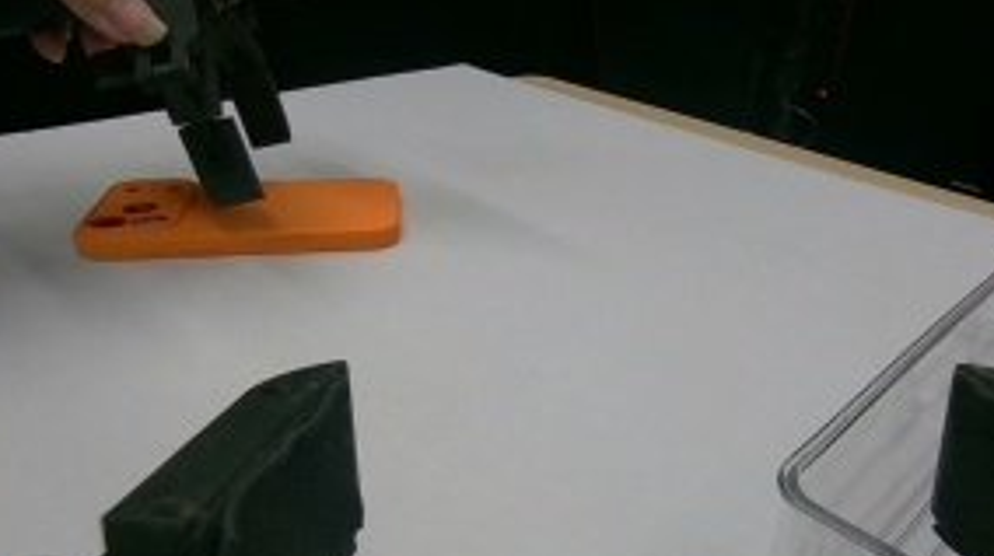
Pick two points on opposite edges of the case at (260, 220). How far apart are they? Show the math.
Real span ≈ 15.0 cm
Opposite edges: (85, 220), (400, 220)
Span in pixels = 400 - 85 = 315 px
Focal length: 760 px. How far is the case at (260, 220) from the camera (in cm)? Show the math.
Distance from the camera = focal length × real span / span in pixels = 760 × 15.0 / 315 = 36.2 cm
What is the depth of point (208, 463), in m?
0.066
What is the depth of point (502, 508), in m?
0.235
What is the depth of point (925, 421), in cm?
21.9
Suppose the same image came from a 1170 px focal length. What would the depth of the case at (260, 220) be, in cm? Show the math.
Distance from the camera = focal length × real span / span in pixels = 1170 × 15.0 / 315 = 55.7 cm
